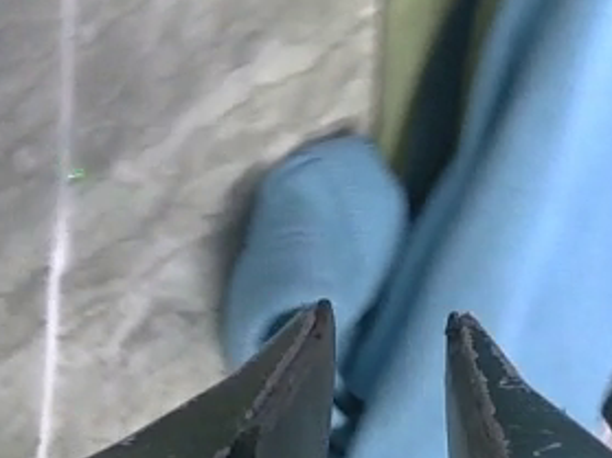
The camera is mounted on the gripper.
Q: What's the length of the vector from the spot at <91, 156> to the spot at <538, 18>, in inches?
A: I get 4.3 inches.
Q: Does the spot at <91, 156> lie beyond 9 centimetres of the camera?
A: yes
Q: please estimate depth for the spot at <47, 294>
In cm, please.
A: It's 18.2 centimetres away.
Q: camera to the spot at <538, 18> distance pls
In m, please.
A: About 0.205 metres.
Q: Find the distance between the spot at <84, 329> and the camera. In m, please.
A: Close to 0.192 metres.
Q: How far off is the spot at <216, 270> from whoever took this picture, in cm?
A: Maybe 21.5 centimetres.
